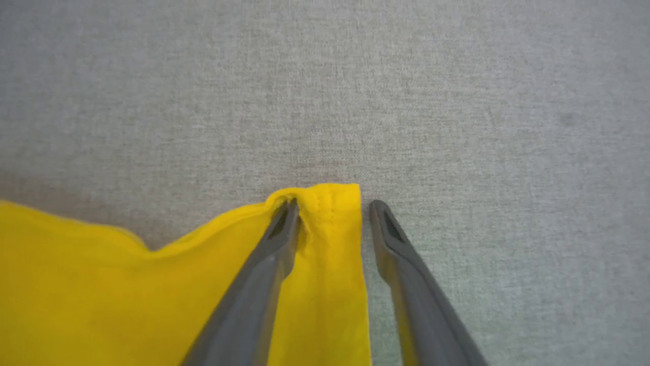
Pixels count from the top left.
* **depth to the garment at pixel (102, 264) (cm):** 9.0
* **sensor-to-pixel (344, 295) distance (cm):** 9.4
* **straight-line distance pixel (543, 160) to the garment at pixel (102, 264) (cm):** 18.4
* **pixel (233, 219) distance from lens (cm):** 9.4
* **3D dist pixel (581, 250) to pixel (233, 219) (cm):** 14.4
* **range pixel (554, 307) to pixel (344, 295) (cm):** 8.5
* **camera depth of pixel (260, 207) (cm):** 9.4
